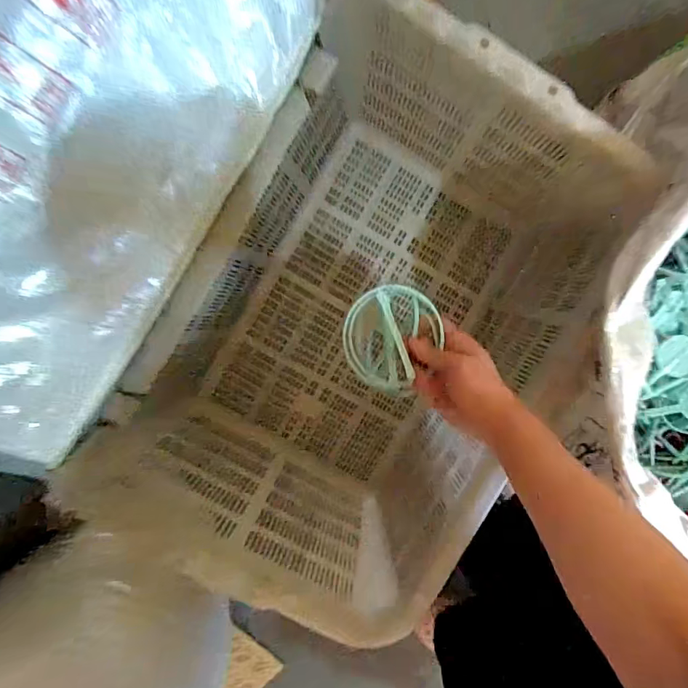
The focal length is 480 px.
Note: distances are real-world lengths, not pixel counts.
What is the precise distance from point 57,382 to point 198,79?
0.330m

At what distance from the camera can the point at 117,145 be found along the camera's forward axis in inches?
19.55

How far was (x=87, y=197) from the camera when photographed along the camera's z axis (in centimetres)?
49.8

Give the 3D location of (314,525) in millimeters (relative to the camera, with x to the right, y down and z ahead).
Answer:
(-36, 247, 667)

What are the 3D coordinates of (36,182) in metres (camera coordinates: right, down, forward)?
(-0.272, -0.145, 0.475)

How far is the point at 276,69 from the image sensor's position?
1.695 ft

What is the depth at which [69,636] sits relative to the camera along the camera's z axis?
0.557m

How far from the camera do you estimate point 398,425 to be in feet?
2.562

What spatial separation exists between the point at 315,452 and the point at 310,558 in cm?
20.5

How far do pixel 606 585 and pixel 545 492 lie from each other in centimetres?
7.4

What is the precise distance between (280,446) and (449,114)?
53.8 centimetres

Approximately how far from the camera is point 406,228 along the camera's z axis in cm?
75.9

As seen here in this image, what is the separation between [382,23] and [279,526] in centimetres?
59.3

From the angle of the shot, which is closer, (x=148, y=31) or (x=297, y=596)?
(x=148, y=31)

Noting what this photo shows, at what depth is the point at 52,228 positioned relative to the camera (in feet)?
1.610

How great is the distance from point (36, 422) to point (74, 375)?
56 mm

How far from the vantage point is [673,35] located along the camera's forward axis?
2.274 feet

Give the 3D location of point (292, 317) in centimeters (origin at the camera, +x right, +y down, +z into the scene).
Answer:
(-7.5, -4.1, 77.4)

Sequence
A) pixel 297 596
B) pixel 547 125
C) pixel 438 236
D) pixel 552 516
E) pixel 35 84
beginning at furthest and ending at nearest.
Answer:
pixel 438 236 > pixel 297 596 > pixel 547 125 > pixel 35 84 > pixel 552 516

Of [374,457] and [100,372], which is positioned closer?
[100,372]

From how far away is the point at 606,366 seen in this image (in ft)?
1.209

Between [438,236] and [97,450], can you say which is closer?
[97,450]

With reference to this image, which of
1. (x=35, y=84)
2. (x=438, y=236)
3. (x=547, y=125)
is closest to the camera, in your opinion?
(x=35, y=84)
